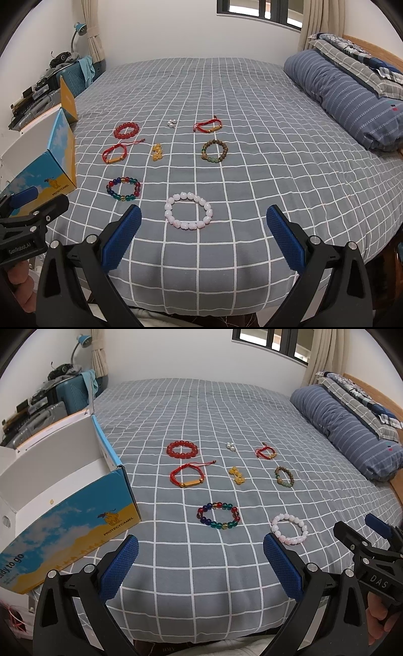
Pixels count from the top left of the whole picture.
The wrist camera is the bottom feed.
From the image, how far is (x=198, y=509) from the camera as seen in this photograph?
0.258m

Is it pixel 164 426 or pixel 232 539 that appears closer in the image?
pixel 232 539

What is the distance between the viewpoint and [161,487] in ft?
0.919

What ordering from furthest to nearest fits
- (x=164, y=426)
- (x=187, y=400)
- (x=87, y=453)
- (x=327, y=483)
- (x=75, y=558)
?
1. (x=187, y=400)
2. (x=164, y=426)
3. (x=327, y=483)
4. (x=87, y=453)
5. (x=75, y=558)

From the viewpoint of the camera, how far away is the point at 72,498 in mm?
122

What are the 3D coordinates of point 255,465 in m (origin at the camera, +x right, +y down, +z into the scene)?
(0.134, -0.070, 0.352)

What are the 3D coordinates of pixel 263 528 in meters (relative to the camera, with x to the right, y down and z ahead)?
(0.108, 0.059, 0.244)

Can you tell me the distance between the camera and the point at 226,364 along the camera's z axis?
848 millimetres

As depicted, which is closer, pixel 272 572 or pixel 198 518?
pixel 272 572

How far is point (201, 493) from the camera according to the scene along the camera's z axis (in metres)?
0.280

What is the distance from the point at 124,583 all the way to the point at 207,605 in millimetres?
114

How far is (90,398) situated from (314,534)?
1.829 ft

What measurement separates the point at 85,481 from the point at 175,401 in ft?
2.088

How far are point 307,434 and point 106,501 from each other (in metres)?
0.864

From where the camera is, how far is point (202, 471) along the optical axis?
32.0 cm

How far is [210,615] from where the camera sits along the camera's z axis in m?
0.153

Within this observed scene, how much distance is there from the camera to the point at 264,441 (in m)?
0.460

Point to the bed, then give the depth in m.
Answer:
(227,412), 0.634 m
